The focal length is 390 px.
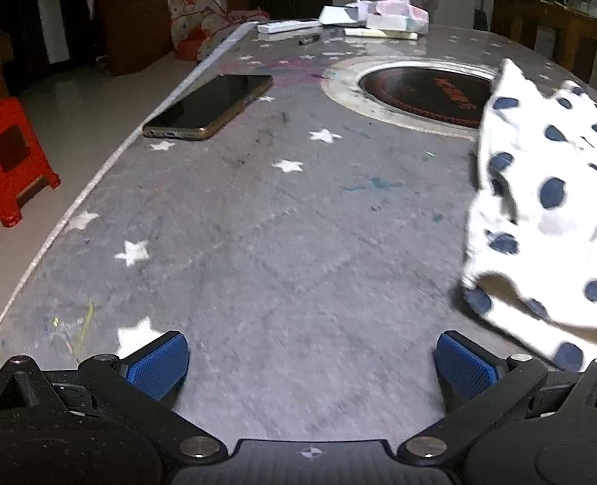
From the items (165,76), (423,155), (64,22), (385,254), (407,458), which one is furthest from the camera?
(64,22)

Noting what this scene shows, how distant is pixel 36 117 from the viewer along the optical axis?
99.67 inches

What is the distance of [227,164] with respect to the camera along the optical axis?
0.942 feet

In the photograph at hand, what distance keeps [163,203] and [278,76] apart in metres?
0.289

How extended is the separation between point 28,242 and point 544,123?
1674mm

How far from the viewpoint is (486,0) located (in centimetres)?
363.5

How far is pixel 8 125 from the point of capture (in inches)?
50.87

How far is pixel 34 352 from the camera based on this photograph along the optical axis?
157 millimetres

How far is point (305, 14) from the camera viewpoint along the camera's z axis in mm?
4180

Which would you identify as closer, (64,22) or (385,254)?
(385,254)

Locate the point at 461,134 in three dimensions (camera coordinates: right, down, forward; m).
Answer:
(0.149, -0.099, 0.323)

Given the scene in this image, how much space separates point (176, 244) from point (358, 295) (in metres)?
0.107

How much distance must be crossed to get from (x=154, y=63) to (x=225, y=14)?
86.9 cm

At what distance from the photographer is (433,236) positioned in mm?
213

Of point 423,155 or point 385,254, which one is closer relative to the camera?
point 385,254

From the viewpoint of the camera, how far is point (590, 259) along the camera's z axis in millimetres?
160

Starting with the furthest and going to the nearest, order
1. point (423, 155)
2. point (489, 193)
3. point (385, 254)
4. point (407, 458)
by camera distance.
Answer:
point (423, 155) → point (489, 193) → point (385, 254) → point (407, 458)

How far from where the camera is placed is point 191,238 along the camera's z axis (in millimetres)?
220

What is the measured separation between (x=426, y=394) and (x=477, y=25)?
16.198ft

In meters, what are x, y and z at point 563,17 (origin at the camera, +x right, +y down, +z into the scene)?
(1.509, -1.297, 1.550)

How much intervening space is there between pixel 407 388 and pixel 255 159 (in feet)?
0.673

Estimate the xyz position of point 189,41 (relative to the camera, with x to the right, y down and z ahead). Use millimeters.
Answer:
(-1071, -1926, 3276)

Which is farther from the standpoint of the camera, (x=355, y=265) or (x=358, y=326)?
(x=355, y=265)
